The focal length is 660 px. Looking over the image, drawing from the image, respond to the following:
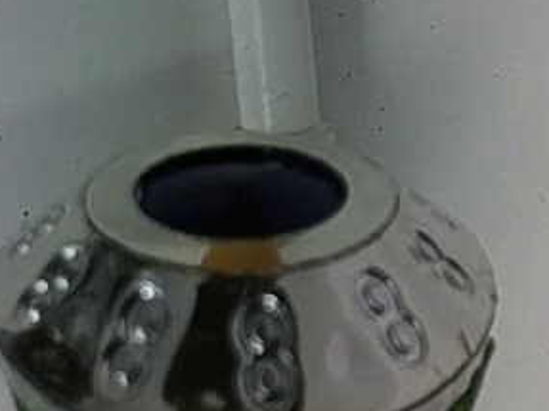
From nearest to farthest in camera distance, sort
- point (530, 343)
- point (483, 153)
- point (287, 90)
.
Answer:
point (287, 90)
point (483, 153)
point (530, 343)

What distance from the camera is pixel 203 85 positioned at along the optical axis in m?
0.216

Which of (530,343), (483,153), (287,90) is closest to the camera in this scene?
(287,90)

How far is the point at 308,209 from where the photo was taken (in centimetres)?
13.8

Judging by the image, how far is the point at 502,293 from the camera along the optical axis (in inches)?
11.82

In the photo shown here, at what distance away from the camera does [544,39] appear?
27.8 centimetres

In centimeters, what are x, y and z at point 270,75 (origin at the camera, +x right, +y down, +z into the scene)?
(-0.1, -4.0, 19.9)

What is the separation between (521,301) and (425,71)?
0.428 feet

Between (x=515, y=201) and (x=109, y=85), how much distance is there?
189 millimetres

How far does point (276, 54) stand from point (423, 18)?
81 millimetres

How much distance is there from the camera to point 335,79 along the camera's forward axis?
9.32 inches

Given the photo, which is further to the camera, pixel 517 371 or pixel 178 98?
pixel 517 371

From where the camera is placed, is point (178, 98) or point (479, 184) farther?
point (479, 184)

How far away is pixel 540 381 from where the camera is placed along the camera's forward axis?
332 millimetres

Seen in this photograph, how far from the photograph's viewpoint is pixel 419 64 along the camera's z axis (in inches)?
9.88

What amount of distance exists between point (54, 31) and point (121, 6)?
0.075ft

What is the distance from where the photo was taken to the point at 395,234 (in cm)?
14.4

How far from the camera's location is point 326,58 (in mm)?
233

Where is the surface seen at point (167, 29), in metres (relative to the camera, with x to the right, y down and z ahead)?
(-0.035, -0.057, 0.206)

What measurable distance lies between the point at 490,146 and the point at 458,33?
2.07 inches

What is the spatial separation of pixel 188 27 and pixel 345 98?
6.5 cm

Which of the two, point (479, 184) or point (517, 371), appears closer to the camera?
point (479, 184)

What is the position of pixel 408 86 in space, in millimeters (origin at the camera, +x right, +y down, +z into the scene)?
(53, -46, 251)
